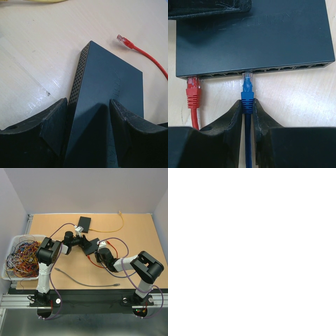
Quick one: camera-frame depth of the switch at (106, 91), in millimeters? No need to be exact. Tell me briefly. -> 158 mm.
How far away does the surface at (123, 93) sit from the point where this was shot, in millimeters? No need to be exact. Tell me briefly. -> That's 170 mm.
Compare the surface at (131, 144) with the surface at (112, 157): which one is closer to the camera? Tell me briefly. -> The surface at (131, 144) is closest.
